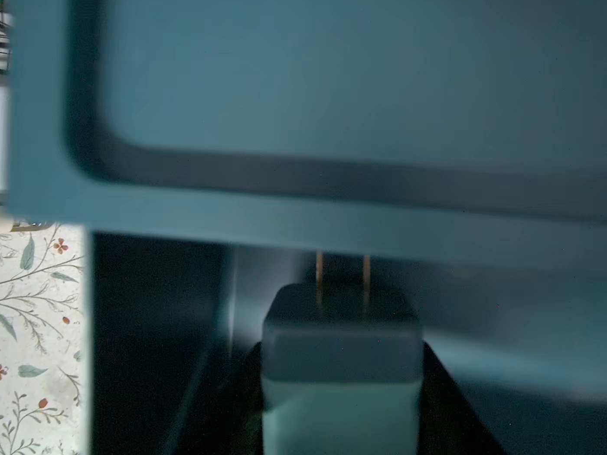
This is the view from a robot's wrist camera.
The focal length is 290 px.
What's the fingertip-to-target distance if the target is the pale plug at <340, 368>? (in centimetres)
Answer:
3 centimetres
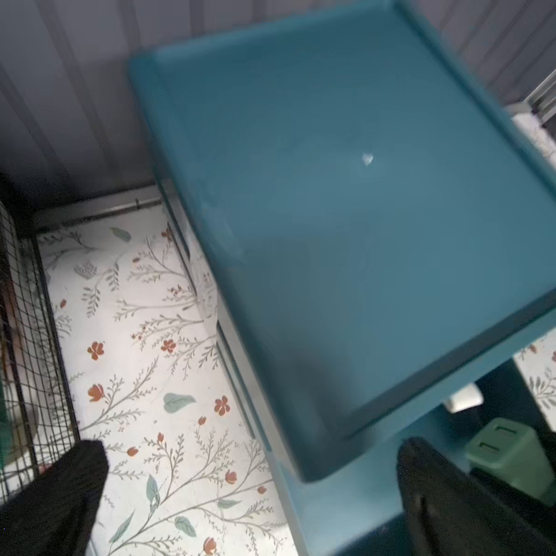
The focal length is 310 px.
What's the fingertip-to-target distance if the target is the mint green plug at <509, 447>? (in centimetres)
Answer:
18 centimetres
